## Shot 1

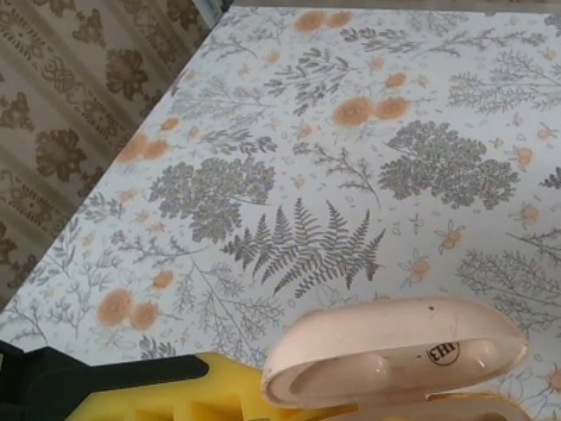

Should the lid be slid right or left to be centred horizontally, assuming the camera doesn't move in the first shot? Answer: left
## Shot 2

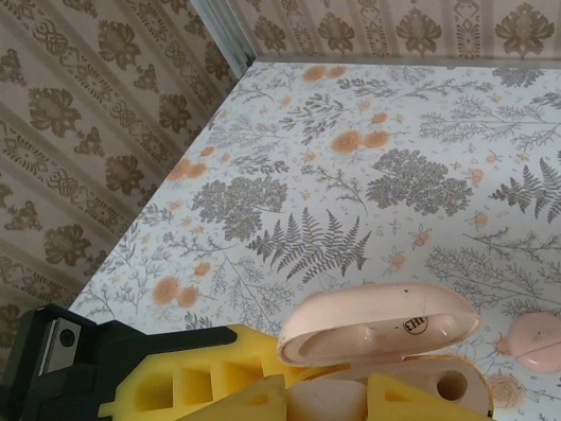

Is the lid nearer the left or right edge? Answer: right
